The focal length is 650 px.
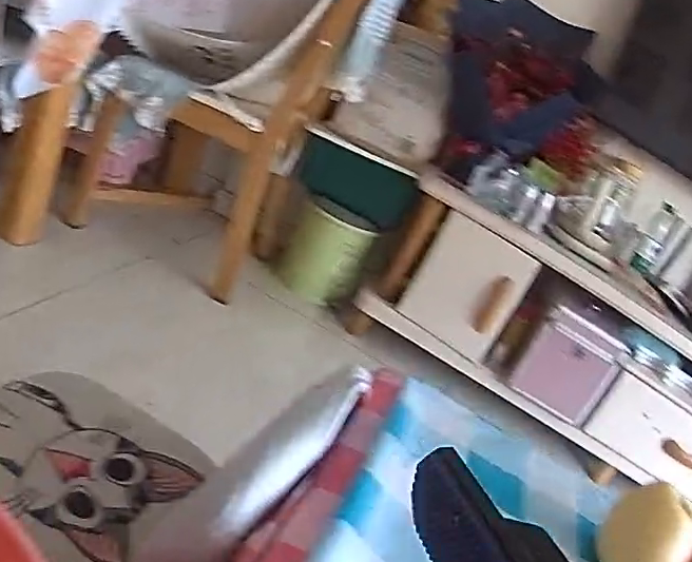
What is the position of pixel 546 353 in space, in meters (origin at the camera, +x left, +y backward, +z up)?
(-0.480, -1.471, -0.165)

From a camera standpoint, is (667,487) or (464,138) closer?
(667,487)

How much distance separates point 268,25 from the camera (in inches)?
51.59

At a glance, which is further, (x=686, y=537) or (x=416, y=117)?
(x=416, y=117)

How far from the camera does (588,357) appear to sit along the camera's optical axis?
1452 millimetres

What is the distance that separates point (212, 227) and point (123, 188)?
284 mm

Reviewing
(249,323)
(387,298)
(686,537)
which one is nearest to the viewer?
(686,537)

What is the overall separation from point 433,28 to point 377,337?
0.850m

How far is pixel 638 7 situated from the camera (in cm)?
148.6

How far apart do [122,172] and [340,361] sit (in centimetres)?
81.5

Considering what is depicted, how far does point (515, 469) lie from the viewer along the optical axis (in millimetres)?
507

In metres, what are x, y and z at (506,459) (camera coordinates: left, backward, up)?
(-0.140, -0.517, -0.145)

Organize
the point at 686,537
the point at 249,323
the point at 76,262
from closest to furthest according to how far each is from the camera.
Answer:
the point at 686,537 < the point at 76,262 < the point at 249,323

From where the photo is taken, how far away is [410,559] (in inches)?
14.03

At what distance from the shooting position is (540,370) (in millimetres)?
1487

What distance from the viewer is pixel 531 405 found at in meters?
1.511

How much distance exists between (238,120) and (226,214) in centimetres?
66.7

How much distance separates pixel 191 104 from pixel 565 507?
3.793ft

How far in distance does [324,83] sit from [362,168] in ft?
0.927

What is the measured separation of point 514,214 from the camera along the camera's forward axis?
147.3 cm

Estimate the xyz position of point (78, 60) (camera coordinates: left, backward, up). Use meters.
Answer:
(0.520, -1.169, 0.452)

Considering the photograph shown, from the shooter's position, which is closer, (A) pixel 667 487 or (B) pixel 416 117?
(A) pixel 667 487

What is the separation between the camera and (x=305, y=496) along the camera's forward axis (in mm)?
376
